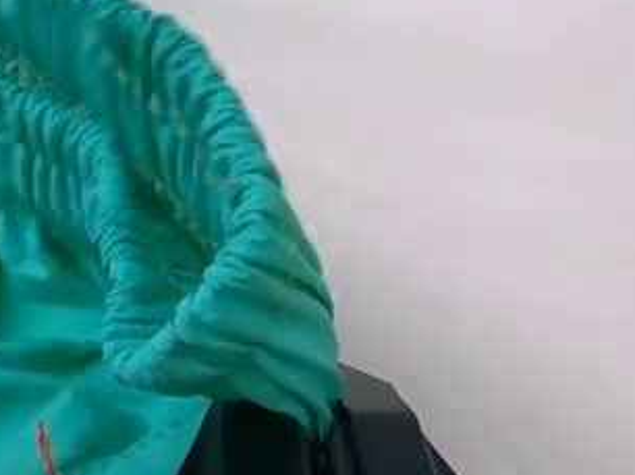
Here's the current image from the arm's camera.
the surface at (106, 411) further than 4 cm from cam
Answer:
Yes.
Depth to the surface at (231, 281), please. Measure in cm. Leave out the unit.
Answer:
7
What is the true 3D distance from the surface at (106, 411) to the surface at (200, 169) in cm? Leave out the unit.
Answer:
4
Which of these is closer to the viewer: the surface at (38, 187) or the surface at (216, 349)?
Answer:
surface at (216, 349)
